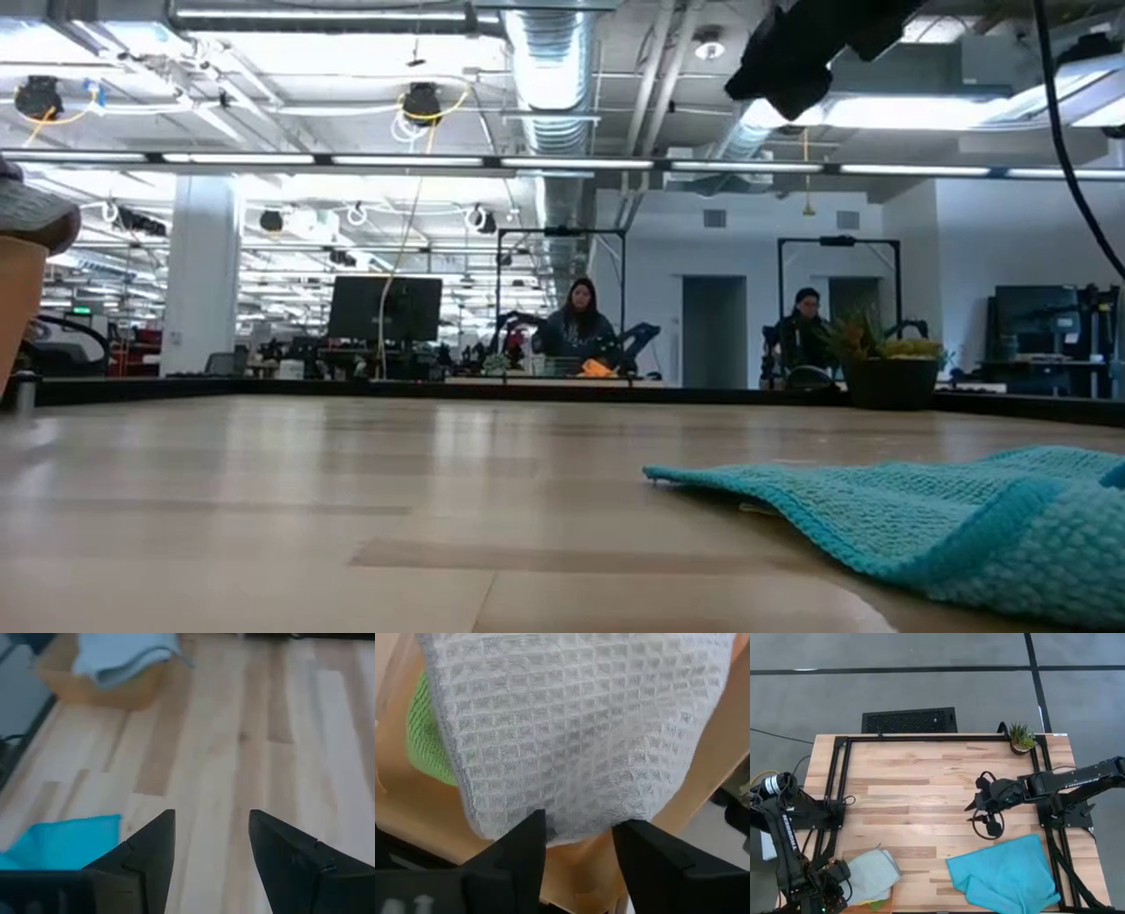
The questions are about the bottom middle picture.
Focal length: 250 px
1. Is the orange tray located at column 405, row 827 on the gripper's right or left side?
left
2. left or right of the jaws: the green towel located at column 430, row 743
left
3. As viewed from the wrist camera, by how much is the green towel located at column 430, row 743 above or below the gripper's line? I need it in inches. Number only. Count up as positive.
+0.9
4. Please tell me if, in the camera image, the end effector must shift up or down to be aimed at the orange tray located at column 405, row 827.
down
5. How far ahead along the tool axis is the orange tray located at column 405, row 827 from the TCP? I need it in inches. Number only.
1.4
